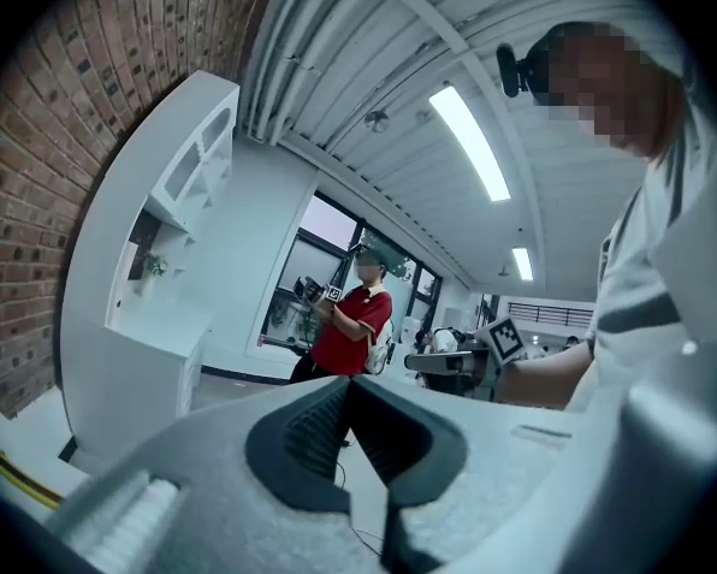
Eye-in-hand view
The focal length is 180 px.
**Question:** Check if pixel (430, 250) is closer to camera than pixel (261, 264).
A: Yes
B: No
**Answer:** B

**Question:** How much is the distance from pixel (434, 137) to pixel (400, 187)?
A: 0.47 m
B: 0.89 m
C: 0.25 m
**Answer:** B

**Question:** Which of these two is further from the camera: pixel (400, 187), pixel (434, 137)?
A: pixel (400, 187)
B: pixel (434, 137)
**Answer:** A

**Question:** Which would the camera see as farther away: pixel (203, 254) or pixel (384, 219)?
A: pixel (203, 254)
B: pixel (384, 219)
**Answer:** B

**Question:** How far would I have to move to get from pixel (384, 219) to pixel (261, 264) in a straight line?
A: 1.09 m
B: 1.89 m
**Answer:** B

